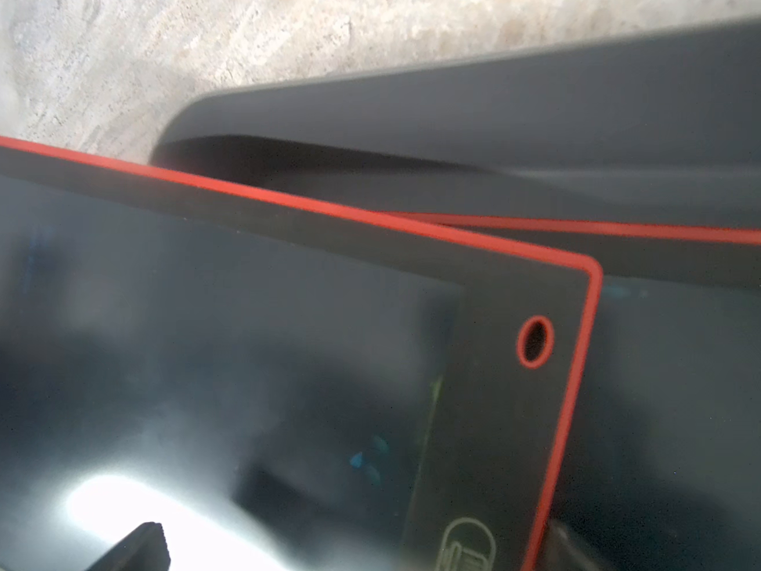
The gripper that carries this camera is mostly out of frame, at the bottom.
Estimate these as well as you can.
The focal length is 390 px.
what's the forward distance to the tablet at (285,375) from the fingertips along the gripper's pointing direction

0.8 inches.

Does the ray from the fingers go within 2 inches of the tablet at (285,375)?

Yes.

